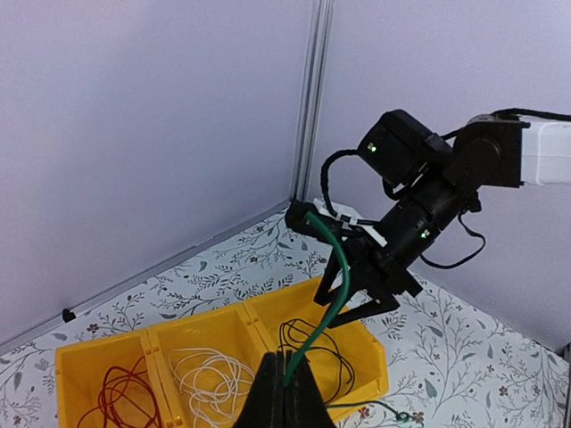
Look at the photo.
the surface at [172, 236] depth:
0.525 m
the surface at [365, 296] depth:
0.490 m
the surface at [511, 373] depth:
0.348 m
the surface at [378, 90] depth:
0.533 m
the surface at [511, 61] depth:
0.346 m
